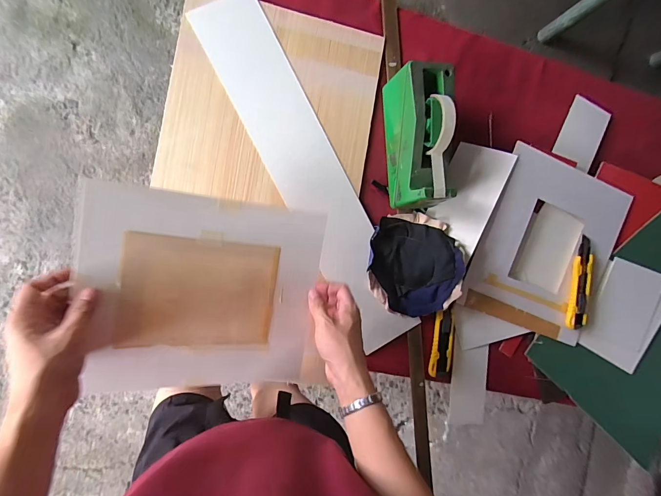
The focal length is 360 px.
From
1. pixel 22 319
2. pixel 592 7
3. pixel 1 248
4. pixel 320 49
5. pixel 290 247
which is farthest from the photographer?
pixel 592 7

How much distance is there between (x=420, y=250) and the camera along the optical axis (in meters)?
0.585

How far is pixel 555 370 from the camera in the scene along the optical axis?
1.088 metres

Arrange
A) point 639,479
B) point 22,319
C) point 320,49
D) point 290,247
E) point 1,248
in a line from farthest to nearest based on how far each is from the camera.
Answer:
1. point 639,479
2. point 1,248
3. point 320,49
4. point 290,247
5. point 22,319

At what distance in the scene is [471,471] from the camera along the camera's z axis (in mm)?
1474

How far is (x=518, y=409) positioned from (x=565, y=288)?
1.126m

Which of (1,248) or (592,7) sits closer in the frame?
(1,248)

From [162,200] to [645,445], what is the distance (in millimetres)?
1153

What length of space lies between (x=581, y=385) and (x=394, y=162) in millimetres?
908

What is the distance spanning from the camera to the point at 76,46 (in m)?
1.186

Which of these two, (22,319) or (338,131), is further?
(338,131)

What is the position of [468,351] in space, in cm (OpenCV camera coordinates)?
(23.9, 17.9, 62.4)

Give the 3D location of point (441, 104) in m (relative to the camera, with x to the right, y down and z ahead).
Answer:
(0.153, -0.198, 0.498)

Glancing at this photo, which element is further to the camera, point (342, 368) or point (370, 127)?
point (370, 127)

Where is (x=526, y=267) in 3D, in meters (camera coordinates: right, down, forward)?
(0.341, 0.034, 0.627)

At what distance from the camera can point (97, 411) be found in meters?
1.186

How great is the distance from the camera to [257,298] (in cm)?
48.2

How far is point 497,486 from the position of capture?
1501 millimetres

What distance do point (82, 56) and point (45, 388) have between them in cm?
127.5

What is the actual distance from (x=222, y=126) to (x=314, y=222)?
209mm

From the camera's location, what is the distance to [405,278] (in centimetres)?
58.8

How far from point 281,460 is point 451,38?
0.681 metres

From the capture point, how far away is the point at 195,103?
542 millimetres
